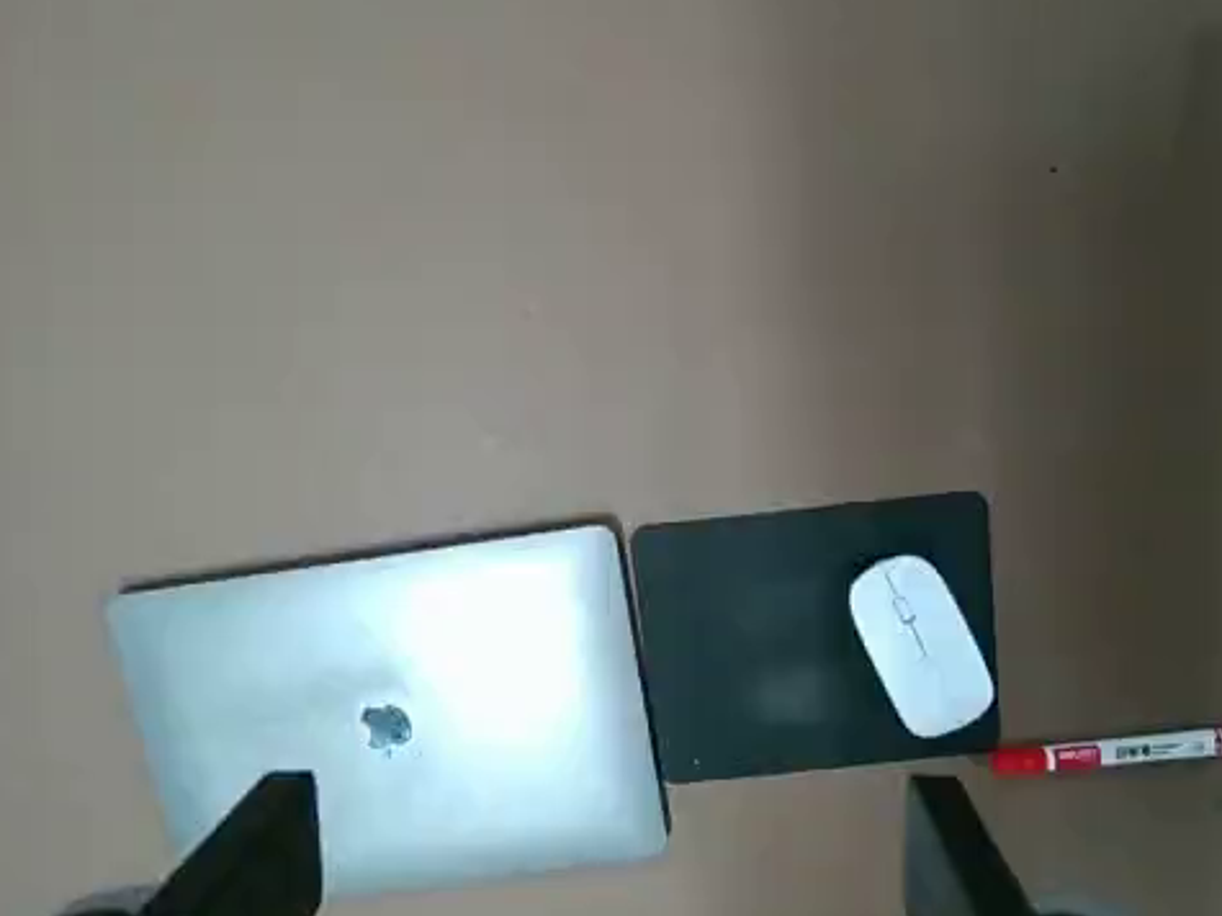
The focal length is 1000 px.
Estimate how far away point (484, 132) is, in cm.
54.3
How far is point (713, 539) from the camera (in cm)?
57.9
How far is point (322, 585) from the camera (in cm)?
57.8
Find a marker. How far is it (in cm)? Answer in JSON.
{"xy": [1192, 744], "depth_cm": 59.4}
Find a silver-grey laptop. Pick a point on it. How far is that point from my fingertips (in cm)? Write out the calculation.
Where the fingertips would meet: pixel (620, 788), depth ~ 15.6 cm
Silver-grey laptop: pixel (454, 688), depth ~ 58.9 cm
Ahead = object depth - fingertip depth = 58.9 - 15.6 = 43.3 cm
Right of the fingertips ~ -12.1 cm
Down from the fingertips ~ 8.1 cm
Straight-line distance = sqrt(ahead**2 + right**2 + down**2) = sqrt(43.3**2 + (-12.1)**2 + 8.1**2) = 45.7 cm
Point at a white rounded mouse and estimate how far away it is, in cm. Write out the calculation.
Pixel: (906, 616)
Opposite edges: (881, 561), (958, 726)
Size in the image = sqrt((958 - 881)**2 + (726 - 561)**2) = 182 px
Actual size ~ 11.0 cm
Depth = focal length * actual size / size in the image = 1000 * 11.0 / 182 = 60.4 cm
